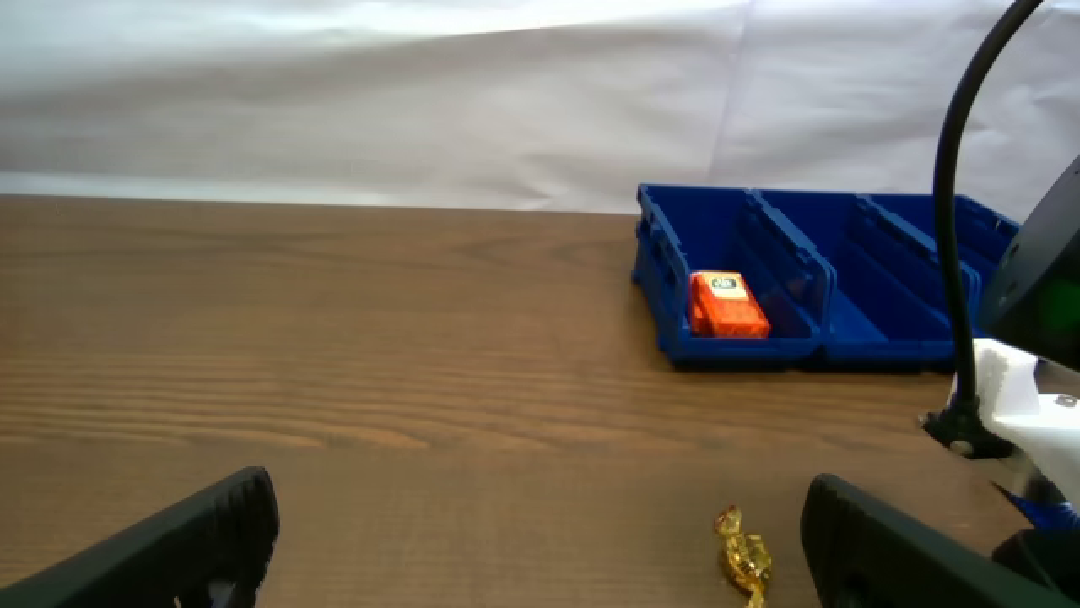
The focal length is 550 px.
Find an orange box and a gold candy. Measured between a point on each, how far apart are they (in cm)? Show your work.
Orange box: pixel (726, 311), depth ~ 37.4 cm
Gold candy: pixel (745, 554), depth ~ 25.6 cm
Difference across the image ~ 11.8 cm
Depth difference = 37.4 - 25.6 = 11.8 cm
Straight-line distance = sqrt(difference across the image**2 + depth difference**2) = sqrt(11.8**2 + 11.8**2) = 16.7 cm
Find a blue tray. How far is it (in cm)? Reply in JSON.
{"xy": [831, 228], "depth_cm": 48.7}
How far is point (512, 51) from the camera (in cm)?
51.5
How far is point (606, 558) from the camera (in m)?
0.264
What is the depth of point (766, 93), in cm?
53.6
